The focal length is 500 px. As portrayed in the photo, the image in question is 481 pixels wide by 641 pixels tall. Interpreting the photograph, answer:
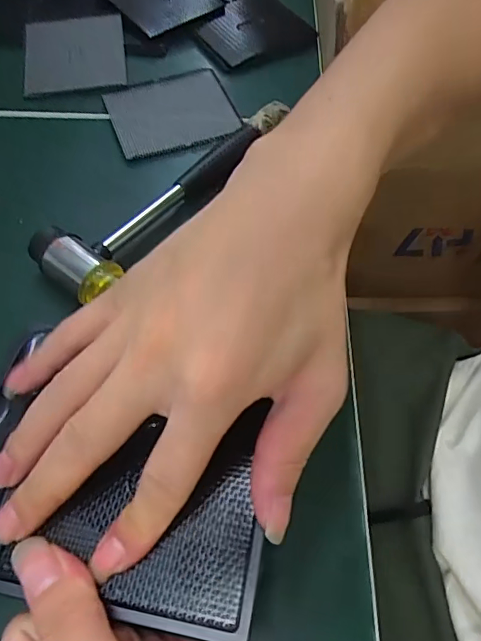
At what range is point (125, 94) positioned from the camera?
1.515 ft

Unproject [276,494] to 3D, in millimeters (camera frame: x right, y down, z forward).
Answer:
(14, 69, 196)

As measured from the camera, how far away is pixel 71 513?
20.4 cm

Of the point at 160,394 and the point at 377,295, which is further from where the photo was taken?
the point at 377,295

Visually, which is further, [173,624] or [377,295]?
[377,295]

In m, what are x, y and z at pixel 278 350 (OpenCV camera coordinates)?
(0.014, 0.011, 0.178)

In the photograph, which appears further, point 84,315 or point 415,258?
point 415,258

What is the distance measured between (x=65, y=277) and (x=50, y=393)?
0.156m

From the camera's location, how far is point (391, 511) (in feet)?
1.408

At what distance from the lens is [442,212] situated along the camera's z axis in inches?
22.00

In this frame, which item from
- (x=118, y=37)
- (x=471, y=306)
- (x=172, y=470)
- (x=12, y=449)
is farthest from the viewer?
(x=471, y=306)

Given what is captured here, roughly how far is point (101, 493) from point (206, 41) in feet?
1.482

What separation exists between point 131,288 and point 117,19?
40.4 cm

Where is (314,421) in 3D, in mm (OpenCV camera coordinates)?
(29, 40, 193)

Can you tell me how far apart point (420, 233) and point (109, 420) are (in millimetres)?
501

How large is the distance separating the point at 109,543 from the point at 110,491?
2.3 centimetres

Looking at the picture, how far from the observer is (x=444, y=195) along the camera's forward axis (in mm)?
536

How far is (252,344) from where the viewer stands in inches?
6.80

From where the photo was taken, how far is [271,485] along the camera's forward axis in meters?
0.194

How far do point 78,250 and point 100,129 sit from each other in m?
0.160

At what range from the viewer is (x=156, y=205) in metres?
0.367

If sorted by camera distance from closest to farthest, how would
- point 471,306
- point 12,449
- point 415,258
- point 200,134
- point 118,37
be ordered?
point 12,449
point 200,134
point 118,37
point 415,258
point 471,306

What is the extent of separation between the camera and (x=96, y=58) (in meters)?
0.474
